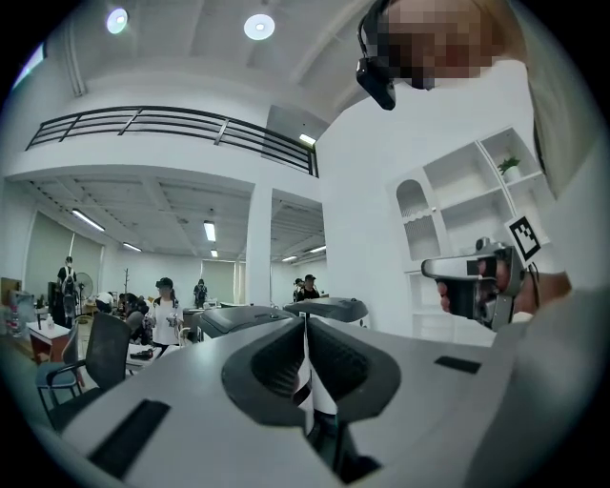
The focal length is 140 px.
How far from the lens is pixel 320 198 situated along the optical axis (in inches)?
84.26

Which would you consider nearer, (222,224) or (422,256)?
(422,256)

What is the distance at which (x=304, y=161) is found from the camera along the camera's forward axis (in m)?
2.449

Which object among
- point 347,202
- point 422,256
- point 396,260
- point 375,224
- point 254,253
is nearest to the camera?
point 422,256

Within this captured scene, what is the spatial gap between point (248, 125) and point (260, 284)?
2.576 metres

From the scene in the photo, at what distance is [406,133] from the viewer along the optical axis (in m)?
0.970

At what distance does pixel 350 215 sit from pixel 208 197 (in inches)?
91.27

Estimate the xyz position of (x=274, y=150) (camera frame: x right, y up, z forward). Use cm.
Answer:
(-48.1, 163.9, 216.8)

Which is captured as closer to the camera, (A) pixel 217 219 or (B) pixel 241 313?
(B) pixel 241 313

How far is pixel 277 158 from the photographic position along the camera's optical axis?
2138 millimetres

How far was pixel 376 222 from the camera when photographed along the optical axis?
1263mm

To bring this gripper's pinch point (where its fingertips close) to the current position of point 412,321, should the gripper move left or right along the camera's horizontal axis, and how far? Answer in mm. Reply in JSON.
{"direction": "right", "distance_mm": 677}

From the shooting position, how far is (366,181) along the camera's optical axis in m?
1.400

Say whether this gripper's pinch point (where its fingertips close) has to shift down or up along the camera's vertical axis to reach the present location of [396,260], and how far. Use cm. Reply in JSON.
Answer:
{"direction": "down", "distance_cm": 6.8}

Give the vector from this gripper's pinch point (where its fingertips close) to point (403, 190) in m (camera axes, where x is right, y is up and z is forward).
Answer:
(0.694, 0.445, 0.742)

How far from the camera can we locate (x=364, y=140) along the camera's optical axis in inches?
56.03

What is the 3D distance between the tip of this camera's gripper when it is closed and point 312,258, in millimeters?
5611

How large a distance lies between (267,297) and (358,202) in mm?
1396

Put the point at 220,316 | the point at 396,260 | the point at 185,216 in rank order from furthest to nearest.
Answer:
the point at 185,216, the point at 396,260, the point at 220,316

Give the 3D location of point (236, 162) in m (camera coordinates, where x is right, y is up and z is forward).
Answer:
(-0.815, 1.028, 1.533)

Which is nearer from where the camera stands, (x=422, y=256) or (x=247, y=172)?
(x=422, y=256)

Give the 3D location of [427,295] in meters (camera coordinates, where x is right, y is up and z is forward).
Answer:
(0.917, -0.369, 0.837)

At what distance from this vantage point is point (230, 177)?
1.462 m

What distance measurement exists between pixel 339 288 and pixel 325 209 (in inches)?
43.71

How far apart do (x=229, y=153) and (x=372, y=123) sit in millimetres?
1784

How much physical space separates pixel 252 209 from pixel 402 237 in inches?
59.31

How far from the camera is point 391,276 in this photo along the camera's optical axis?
3.578ft
